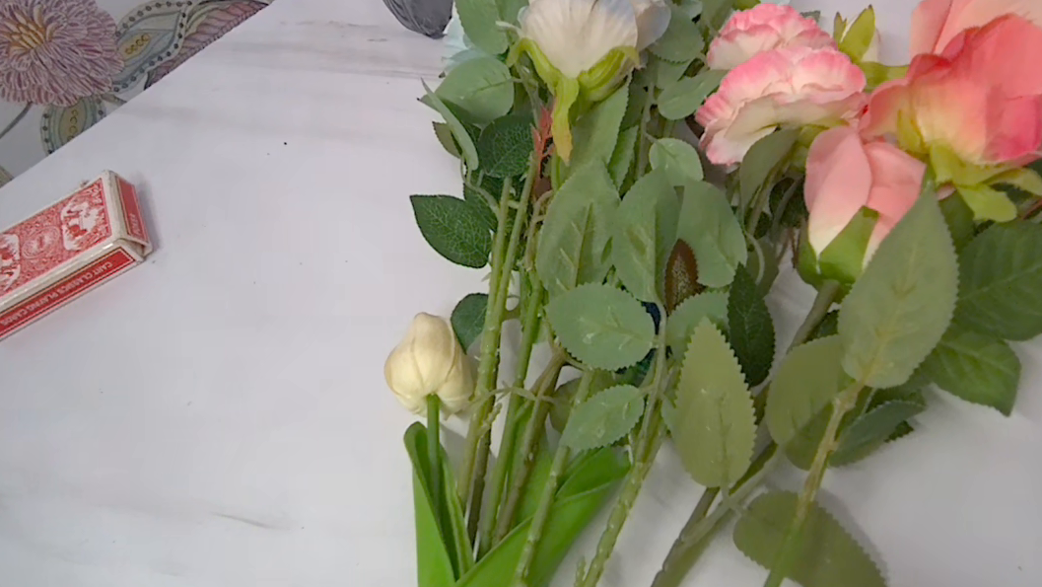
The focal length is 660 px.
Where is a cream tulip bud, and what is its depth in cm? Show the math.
Location: (428, 364)
Edge pixels: (409, 409), (455, 337)
Apparent size = √((455 - 409)² + (409 - 337)²) = 85 px
Real size ≈ 3.4 cm
Depth = focal length × real size / apparent size = 660 × 3.4 / 85 = 26.4 cm
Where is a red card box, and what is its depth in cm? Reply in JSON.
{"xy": [79, 241], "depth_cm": 37.8}
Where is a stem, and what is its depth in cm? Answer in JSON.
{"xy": [842, 405], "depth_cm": 22.0}
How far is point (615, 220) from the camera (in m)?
0.259
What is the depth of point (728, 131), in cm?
27.8
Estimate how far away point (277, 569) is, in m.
0.275
